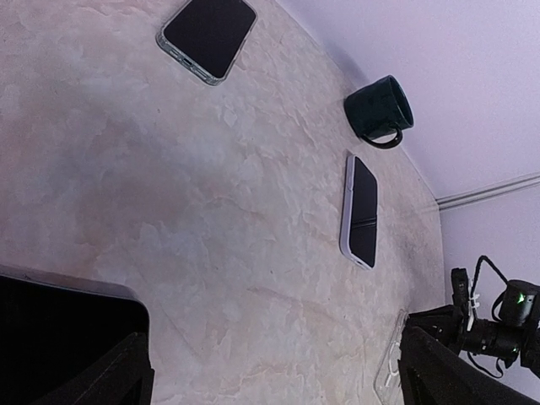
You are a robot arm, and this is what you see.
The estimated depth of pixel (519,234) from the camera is 25.9 inches.
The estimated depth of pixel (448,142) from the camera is 25.1 inches.
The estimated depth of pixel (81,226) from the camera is 5.8 inches.
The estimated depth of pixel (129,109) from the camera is 7.3 inches.
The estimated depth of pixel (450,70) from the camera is 18.2 inches.
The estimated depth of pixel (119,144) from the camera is 6.9 inches.
